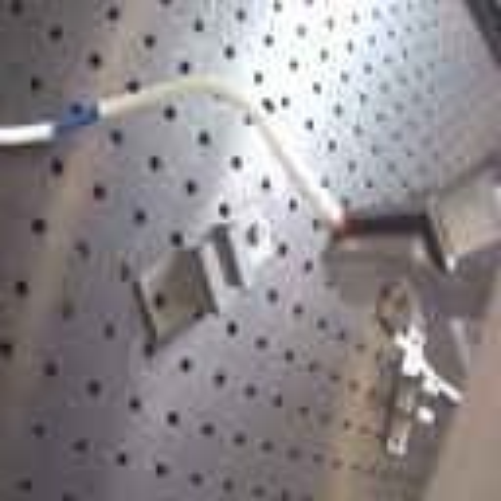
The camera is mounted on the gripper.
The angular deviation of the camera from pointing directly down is 35 deg.
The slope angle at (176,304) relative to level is 3 deg.
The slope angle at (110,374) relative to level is 0 deg.
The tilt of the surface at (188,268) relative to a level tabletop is 87 deg.
